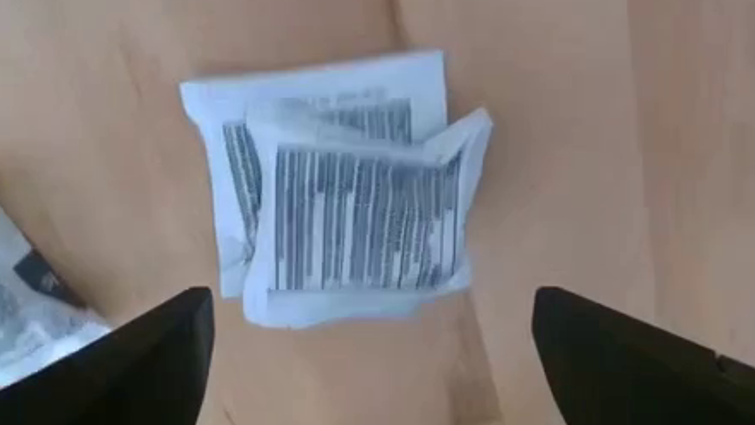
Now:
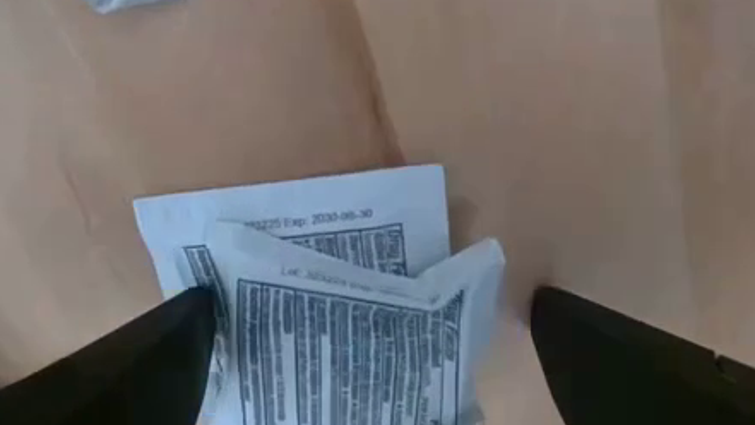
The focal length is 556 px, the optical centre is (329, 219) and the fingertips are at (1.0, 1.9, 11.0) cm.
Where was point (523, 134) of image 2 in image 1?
[509, 26]
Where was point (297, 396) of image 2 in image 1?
[323, 252]
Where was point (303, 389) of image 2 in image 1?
[329, 245]
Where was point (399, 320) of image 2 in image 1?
[411, 177]
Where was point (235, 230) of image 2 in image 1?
[273, 106]
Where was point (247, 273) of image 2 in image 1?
[285, 141]
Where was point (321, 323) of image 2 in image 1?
[348, 182]
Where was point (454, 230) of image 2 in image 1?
[450, 105]
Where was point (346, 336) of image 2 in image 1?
[368, 194]
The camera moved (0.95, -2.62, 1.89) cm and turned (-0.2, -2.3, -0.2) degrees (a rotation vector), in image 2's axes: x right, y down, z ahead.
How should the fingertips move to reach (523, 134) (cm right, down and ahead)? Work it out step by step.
Match in image 1: (509, 26)
Lens distortion: small
With the camera's turn undone = (509, 26) rotated by (0.2, 2.3, 0.2) degrees = (535, 22)
Shift in y = 22 - 134 = -112 px
Pixels from centre = 22 - 219 = -197 px
Depth = (focal length * move down - pixels from centre * move ahead) / shift = (556 * (-2.62) - (-197) * 1.89) / (-112) = (-1456.72 - (-372.33)) / (-112) = -1084.39 / (-112) = 9.7 cm
Right of the camera = (x - centre x) * depth / focal length = (523 - 329) * 9.7 / 556 = 3.4 cm
Down from the camera = (y - centre y) * depth / focal length = (134 - 219) * 9.7 / 556 = -1.5 cm
Offset = (right, down, depth) - fingertips = (3.4, -1.5, 9.7) - (1.0, 1.9, 11.0) = (2.4, -3.4, -1.3) cm
Between the fingers? no
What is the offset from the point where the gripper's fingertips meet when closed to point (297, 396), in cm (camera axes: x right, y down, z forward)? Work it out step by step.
Match in image 1: (323, 252)
Lens distortion: small
With the camera's turn undone = (323, 252) rotated by (0.2, 2.3, 0.2) degrees = (345, 250)
Shift in y = 250 - 396 = -146 px
Pixels from centre = 250 - 219 = 31 px
Depth = (focal length * move down - pixels from centre * move ahead) / shift = (556 * (-2.62) - 31 * 1.89) / (-146) = (-1456.72 - 58.59) / (-146) = -1515.31 / (-146) = 10.4 cm
Right of the camera = (x - centre x) * depth / focal length = (297 - 329) * 10.4 / 556 = -0.6 cm
Down from the camera = (y - centre y) * depth / focal length = (396 - 219) * 10.4 / 556 = 3.3 cm
Offset = (right, down, depth) - fingertips = (-0.6, 3.3, 10.4) - (1.0, 1.9, 11.0) = (-1.6, 1.4, -0.6) cm
Between the fingers? maybe
